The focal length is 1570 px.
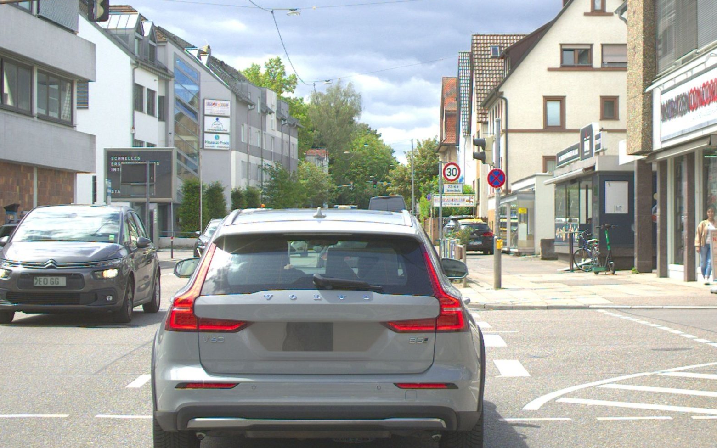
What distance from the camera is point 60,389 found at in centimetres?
1319

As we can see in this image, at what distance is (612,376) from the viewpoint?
1397 centimetres

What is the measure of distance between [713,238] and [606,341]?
14172 millimetres

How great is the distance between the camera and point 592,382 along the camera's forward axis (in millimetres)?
13586

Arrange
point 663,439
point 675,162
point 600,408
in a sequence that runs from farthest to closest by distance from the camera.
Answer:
point 675,162 > point 600,408 > point 663,439

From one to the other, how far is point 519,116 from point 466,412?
6837 centimetres

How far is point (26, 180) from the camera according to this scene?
179ft

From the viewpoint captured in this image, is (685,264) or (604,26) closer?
(685,264)

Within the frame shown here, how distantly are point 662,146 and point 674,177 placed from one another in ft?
4.17

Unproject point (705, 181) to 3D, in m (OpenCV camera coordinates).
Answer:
(7.34, -0.89, 33.25)

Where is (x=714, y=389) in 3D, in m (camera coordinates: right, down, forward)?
(2.92, 1.35, 12.88)

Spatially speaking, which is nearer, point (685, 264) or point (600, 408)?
point (600, 408)

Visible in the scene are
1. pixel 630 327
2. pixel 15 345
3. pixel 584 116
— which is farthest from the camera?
pixel 584 116

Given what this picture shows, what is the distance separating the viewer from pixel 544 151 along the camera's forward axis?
75480 mm

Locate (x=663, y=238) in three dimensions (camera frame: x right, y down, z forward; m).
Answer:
(7.71, 0.37, 39.75)

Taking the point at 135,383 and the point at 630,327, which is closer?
the point at 135,383

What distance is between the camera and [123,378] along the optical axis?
1388cm

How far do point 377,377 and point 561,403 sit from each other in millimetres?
4646

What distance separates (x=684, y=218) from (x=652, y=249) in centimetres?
350

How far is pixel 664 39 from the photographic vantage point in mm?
35585

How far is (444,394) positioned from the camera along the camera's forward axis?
786cm

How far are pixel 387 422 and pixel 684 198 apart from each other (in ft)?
97.6

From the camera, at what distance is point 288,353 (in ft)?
26.1
